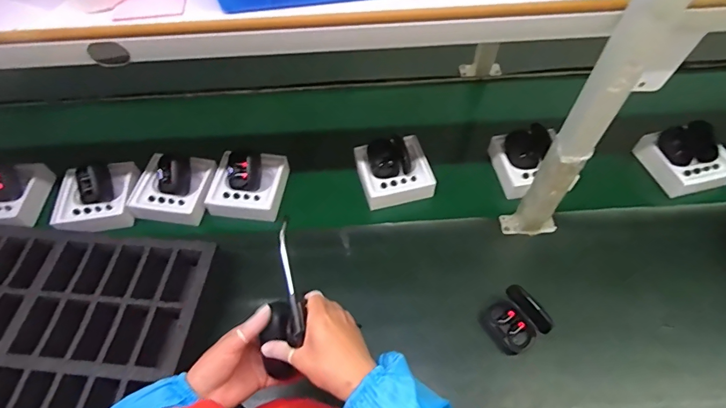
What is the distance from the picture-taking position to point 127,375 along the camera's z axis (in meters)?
0.609

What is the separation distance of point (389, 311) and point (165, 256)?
40.2cm

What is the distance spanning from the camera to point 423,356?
699 mm

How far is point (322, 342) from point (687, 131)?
2.791ft

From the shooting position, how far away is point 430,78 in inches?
43.23

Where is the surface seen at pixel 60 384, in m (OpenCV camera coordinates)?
(-0.433, 0.258, 0.598)

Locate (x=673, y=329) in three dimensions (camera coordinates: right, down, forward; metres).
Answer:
(0.539, 0.218, 0.725)

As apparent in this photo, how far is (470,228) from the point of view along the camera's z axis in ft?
2.654

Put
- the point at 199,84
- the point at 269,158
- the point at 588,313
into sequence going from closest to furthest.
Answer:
1. the point at 588,313
2. the point at 269,158
3. the point at 199,84

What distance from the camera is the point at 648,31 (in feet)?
1.482

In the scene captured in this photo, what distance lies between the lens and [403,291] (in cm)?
77.1

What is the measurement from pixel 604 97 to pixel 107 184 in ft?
3.018

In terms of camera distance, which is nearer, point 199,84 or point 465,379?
point 465,379

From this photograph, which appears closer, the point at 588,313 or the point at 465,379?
the point at 465,379

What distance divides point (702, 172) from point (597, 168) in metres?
0.187

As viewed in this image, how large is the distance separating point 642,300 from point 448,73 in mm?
668

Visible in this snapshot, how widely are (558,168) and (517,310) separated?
0.797ft

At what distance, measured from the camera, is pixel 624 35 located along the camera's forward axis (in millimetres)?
465

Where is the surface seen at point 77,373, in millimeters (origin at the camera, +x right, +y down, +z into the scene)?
(-412, 245, 603)

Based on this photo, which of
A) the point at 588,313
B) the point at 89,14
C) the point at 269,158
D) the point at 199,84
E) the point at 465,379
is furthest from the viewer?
the point at 199,84

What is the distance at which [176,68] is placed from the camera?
102.4 cm

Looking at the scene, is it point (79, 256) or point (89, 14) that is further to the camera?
point (79, 256)

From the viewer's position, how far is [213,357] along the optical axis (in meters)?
0.450
